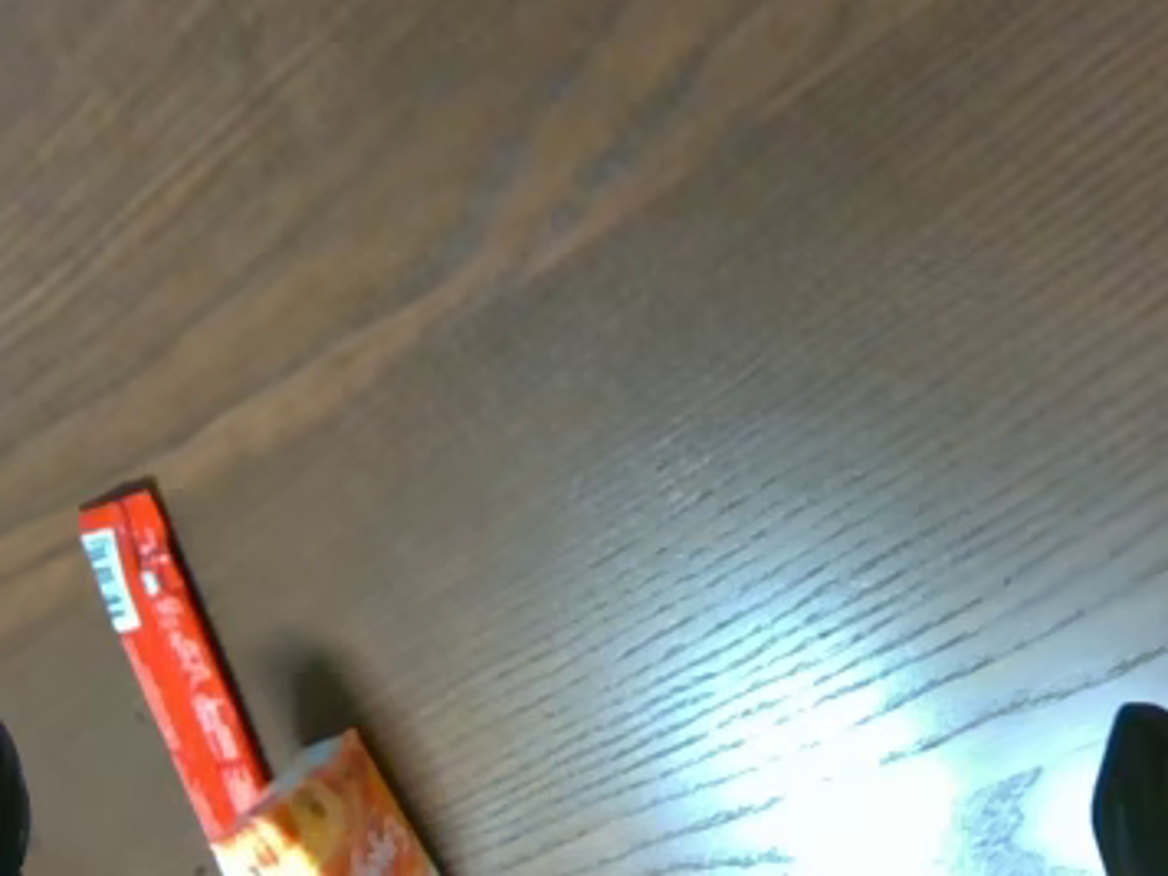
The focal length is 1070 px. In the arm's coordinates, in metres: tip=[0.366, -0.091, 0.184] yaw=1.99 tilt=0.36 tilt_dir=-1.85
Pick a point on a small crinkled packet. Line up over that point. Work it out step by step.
Small crinkled packet: pixel (329, 867)
Spot straight below the gripper: (753, 412)
Error right in the image ≈ -0.106 m
Error up in the image ≈ -0.129 m
Image right, in the arm's axes = (cos(yaw), sin(yaw)) = (cos(1.99), sin(1.99)) = (-0.407, 0.913)
Image up, in the arm's axes = (-sin(yaw), cos(yaw)) = (-0.913, -0.407)
Move = error right * image right + error up * image up = -0.106 * (-0.407, 0.913) + (-0.129) * (-0.913, -0.407) = (0.161, -0.044) m
New position = tip + move = (0.366, -0.091) + (0.161, -0.044) = (0.527, -0.135) m
Distance to move = sqrt(0.161^2 + (-0.044)^2) = 0.167 m
Already lined up (within 0.02 m)? 0.167 >= 0.02, so no
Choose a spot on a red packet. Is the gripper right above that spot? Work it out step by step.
Red packet: pixel (152, 605)
Spot straight below the gripper: (753, 412)
Error right in the image ≈ -0.183 m
Error up in the image ≈ -0.073 m
Image right, in the arm's axes = (cos(yaw), sin(yaw)) = (cos(1.99), sin(1.99)) = (-0.407, 0.913)
Image up, in the arm's axes = (-sin(yaw), cos(yaw)) = (-0.913, -0.407)
Move = error right * image right + error up * image up = -0.183 * (-0.407, 0.913) + (-0.073) * (-0.913, -0.407) = (0.141, -0.137) m
New position = tip + move = (0.366, -0.091) + (0.141, -0.137) = (0.507, -0.228) m
Distance to move = sqrt(0.141^2 + (-0.137)^2) = 0.197 m
Lined up (within 0.02 m)? 0.197 >= 0.02, so no
